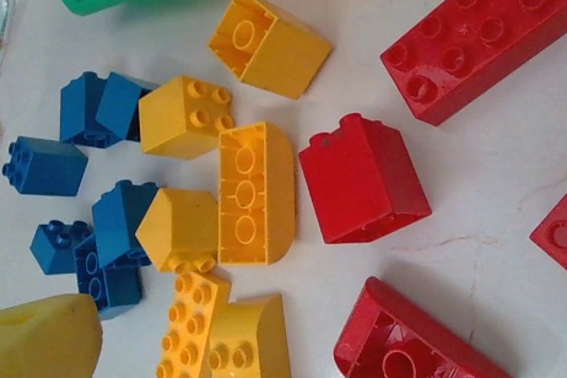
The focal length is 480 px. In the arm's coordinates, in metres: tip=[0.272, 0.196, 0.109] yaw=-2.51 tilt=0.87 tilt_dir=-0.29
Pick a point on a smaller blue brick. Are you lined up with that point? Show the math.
Smaller blue brick: pixel (43, 167)
Going straight down, the gripper lands at: (494, 285)
Offset right in the picture ~ -0.296 m
Offset up in the picture ~ 0.063 m
Picture right, in the arm's axes = (cos(yaw), sin(yaw)) = (cos(-2.51), sin(-2.51)) = (-0.807, -0.590)
Picture up, in the arm's axes = (-sin(yaw), cos(yaw)) = (0.590, -0.807)
Move = offset right * picture right + offset up * picture up = -0.296 * (-0.807, -0.590) + 0.063 * (0.590, -0.807) = (0.276, 0.124) m
Goal = tip + move = (0.272, 0.196) + (0.276, 0.124) = (0.548, 0.320) m
Length of the move = sqrt(0.276**2 + 0.124**2) = 0.303 m
Lined up (within 0.02 m)? 0.303 >= 0.02, so no
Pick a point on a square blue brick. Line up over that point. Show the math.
Square blue brick: pixel (117, 114)
Going straight down, the gripper lands at: (494, 285)
Offset right in the picture ~ -0.202 m
Offset up in the picture ~ 0.086 m
Picture right, in the arm's axes = (cos(yaw), sin(yaw)) = (cos(-2.51), sin(-2.51)) = (-0.807, -0.590)
Picture up, in the arm's axes = (-sin(yaw), cos(yaw)) = (0.590, -0.807)
Move = offset right * picture right + offset up * picture up = -0.202 * (-0.807, -0.590) + 0.086 * (0.590, -0.807) = (0.214, 0.050) m
Goal = tip + move = (0.272, 0.196) + (0.214, 0.050) = (0.486, 0.246) m
Length of the move = sqrt(0.214**2 + 0.050**2) = 0.220 m
Already lined up (within 0.02 m)? 0.220 >= 0.02, so no
